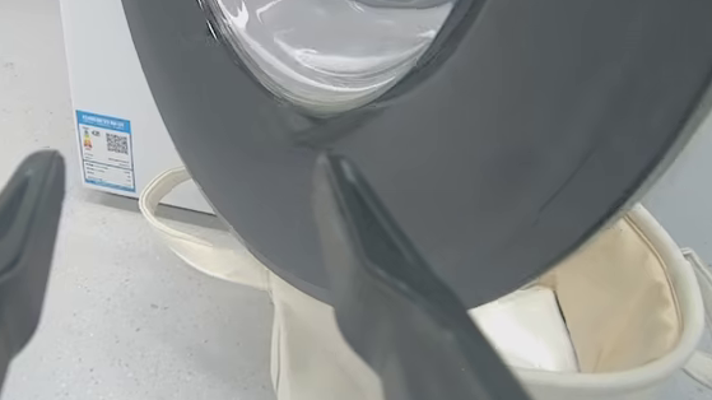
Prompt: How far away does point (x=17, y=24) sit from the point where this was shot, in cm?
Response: 108.1 centimeters

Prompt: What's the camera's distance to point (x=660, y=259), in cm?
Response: 52.5 centimeters

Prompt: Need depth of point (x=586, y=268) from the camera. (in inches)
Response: 23.8 inches

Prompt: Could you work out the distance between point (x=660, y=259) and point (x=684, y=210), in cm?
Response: 44.9 centimeters

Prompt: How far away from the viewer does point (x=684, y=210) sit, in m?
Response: 0.927 meters

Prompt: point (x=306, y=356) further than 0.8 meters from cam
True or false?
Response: false

